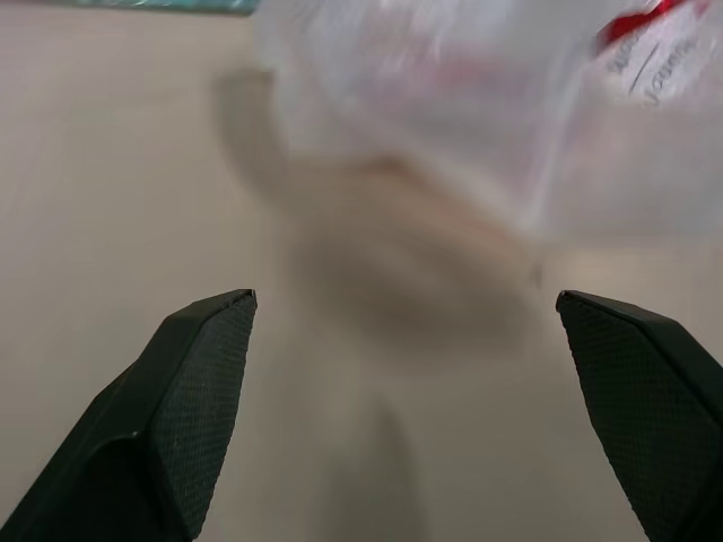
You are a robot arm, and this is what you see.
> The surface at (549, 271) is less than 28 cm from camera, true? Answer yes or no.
Yes.
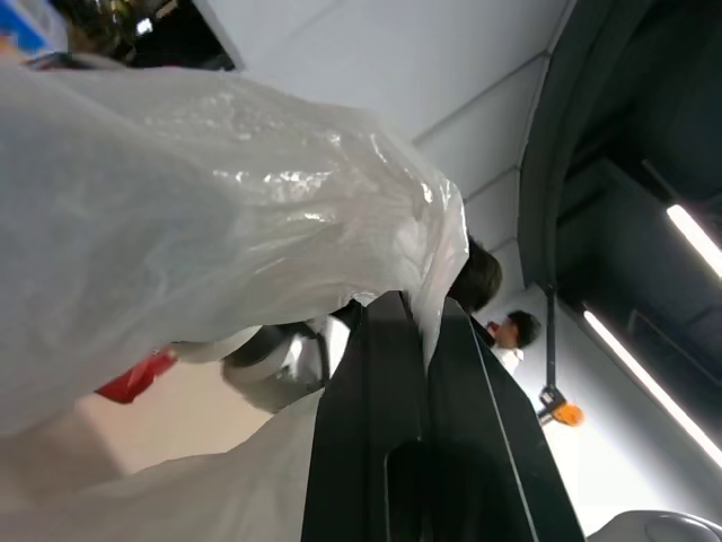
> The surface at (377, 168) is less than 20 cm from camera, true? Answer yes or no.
Yes.
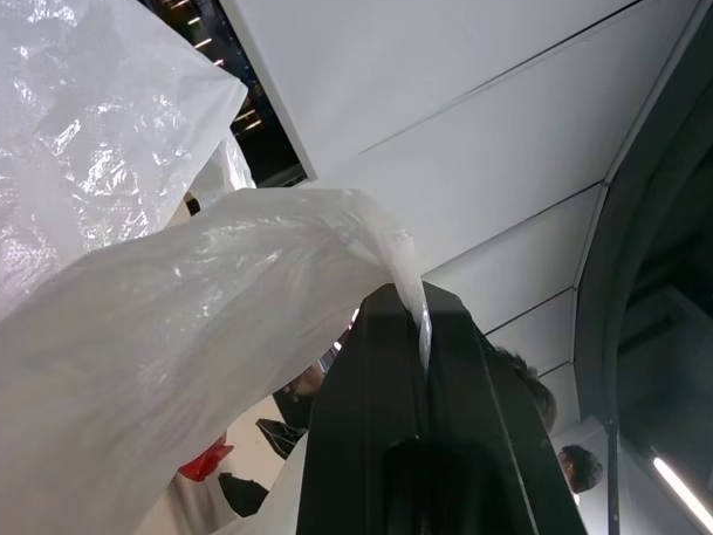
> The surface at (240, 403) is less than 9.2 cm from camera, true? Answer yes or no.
No.
